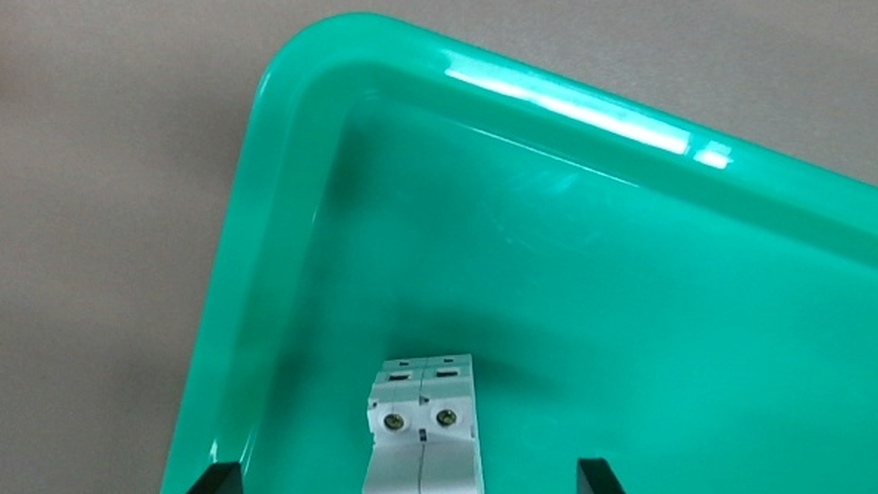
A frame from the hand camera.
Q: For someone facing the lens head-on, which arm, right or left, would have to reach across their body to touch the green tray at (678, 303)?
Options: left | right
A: right
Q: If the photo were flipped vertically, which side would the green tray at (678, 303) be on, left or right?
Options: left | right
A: right
